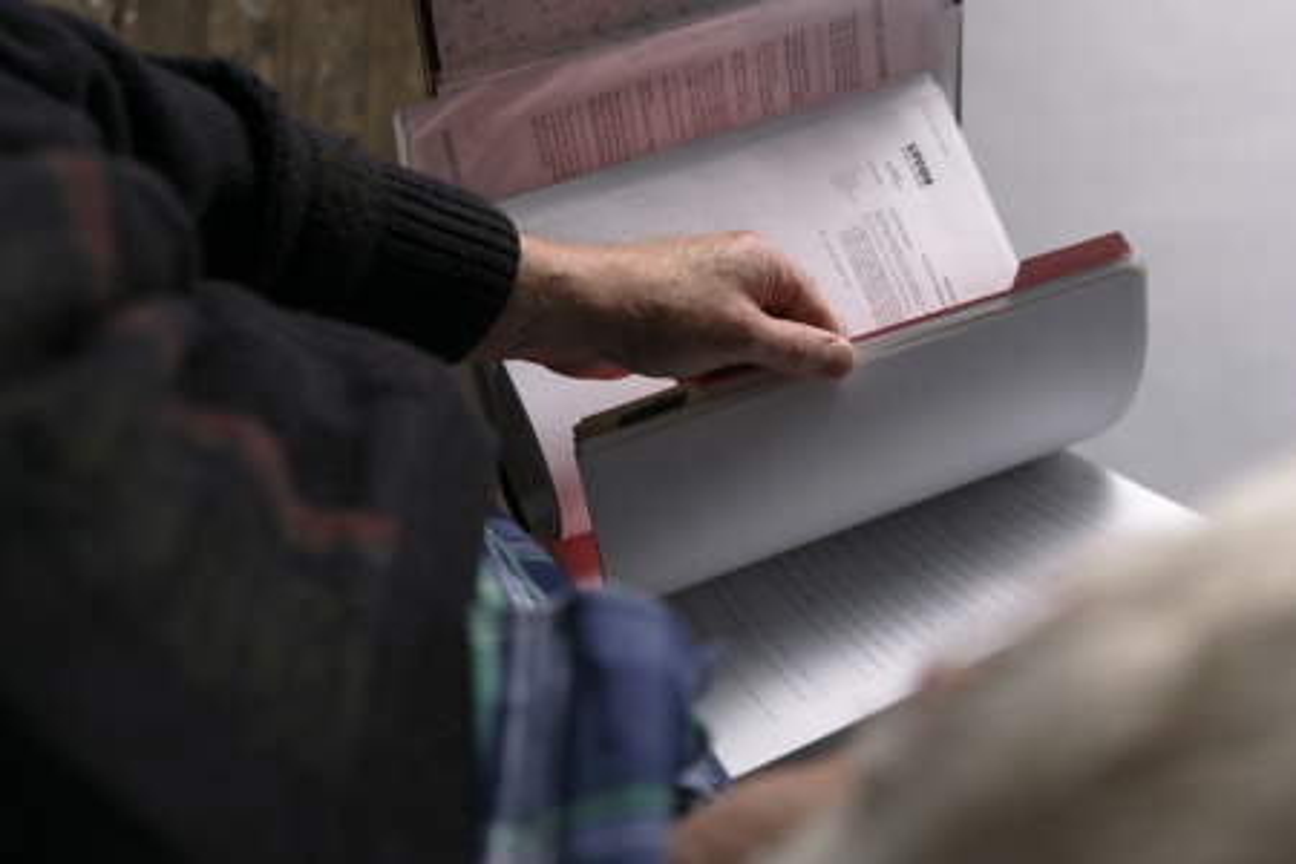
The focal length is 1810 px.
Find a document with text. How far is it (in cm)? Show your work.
Location: (900, 597)
Opposite edges: (704, 701), (1153, 493)
Apparent size = √((1153 − 704)² + (701 − 493)²) = 495 px
True size ≈ 23.6 cm
Distance = focal length × true size ÷ apparent size = 1810 × 23.6 ÷ 495 = 86.3 cm
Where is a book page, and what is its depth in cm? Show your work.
Location: (862, 433)
Opposite edges: (597, 531), (1144, 329)
Apparent size = √((1144 − 597)² + (531 − 329)²) = 583 px
True size ≈ 27.4 cm
Distance = focal length × true size ÷ apparent size = 1810 × 27.4 ÷ 583 = 85.1 cm
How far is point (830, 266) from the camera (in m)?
0.945
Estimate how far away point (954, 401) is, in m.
0.859
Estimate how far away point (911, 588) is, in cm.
86.7
